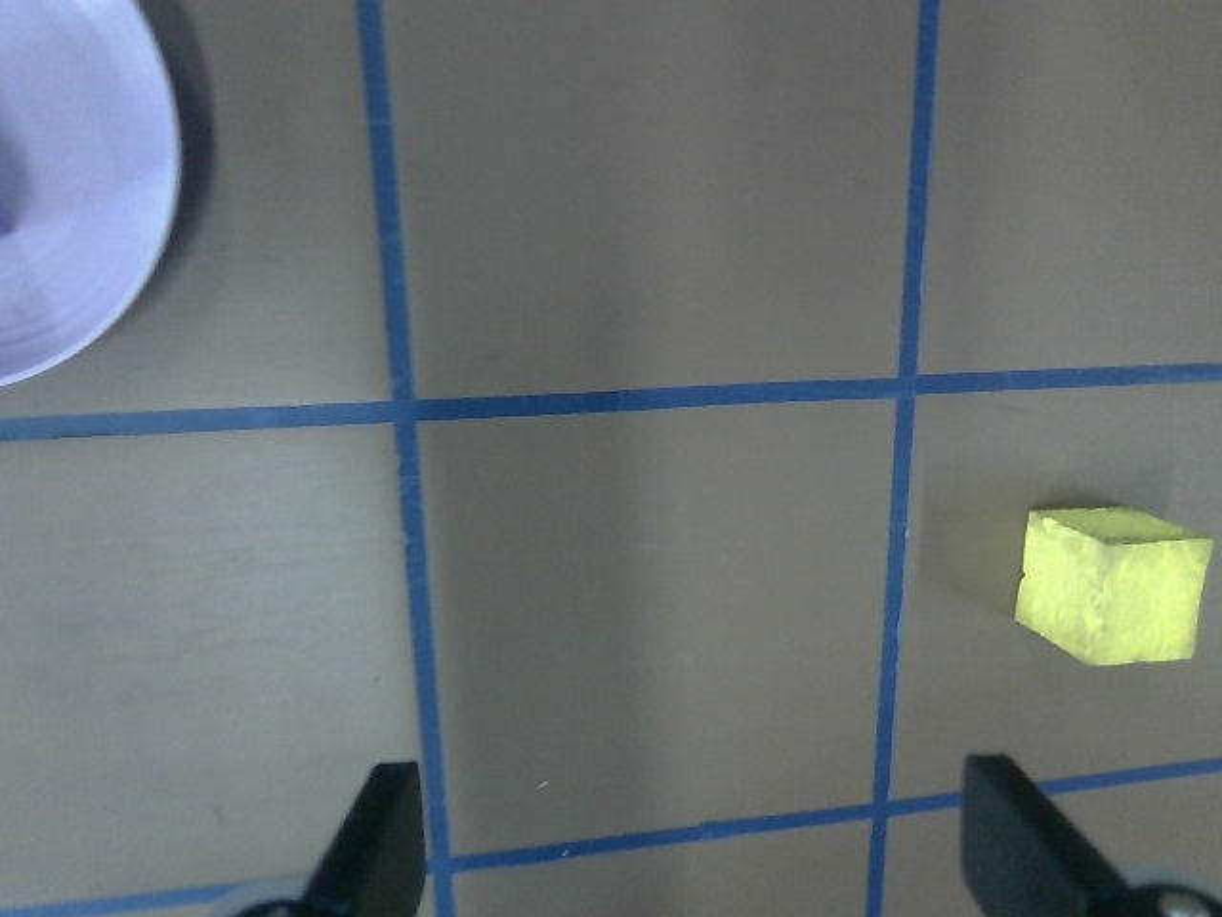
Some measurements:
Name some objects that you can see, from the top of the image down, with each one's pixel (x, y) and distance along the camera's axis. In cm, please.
1. white plate: [90, 161]; 34.7 cm
2. yellow cube: [1104, 585]; 41.0 cm

